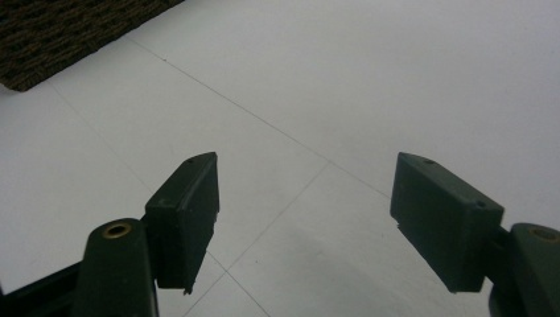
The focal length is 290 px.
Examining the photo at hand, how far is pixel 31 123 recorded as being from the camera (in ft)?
0.825

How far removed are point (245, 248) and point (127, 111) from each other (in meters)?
0.166

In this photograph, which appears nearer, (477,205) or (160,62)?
(477,205)

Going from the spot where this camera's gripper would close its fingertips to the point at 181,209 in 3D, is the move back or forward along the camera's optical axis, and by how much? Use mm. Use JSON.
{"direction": "back", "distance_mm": 45}

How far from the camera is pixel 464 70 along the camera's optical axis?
224 mm

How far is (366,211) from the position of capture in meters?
0.166

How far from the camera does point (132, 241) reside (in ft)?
0.202

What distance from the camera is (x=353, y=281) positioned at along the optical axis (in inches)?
5.71

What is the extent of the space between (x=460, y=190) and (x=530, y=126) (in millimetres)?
166

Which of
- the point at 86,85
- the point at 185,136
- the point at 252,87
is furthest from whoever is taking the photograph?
the point at 86,85

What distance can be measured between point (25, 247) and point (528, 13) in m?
0.432

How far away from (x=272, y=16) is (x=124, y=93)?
169 mm

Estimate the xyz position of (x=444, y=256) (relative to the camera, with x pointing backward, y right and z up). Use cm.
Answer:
(-7.6, 4.4, -2.6)

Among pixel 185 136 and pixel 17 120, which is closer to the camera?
pixel 185 136

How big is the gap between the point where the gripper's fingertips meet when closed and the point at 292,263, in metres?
0.065

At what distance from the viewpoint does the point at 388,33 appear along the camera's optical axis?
0.866 feet

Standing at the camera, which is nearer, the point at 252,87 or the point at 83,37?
the point at 252,87

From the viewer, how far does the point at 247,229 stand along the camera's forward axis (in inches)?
6.67

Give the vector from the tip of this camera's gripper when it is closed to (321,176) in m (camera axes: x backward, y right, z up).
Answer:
(-0.072, 0.018, -0.005)

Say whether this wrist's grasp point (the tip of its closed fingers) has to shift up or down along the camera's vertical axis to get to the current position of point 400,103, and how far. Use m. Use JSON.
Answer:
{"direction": "up", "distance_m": 0.047}

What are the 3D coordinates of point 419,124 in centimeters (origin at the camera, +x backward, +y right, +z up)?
(-19.9, 9.7, 2.3)

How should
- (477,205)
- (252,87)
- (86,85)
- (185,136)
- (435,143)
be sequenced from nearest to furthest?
(477,205) → (435,143) → (185,136) → (252,87) → (86,85)

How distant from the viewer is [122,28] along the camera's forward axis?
316 millimetres

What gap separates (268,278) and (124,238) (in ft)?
0.341

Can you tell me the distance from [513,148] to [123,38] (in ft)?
1.216

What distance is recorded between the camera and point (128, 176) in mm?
204

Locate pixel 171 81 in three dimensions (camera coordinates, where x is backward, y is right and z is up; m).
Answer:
(-0.262, -0.099, 0.070)
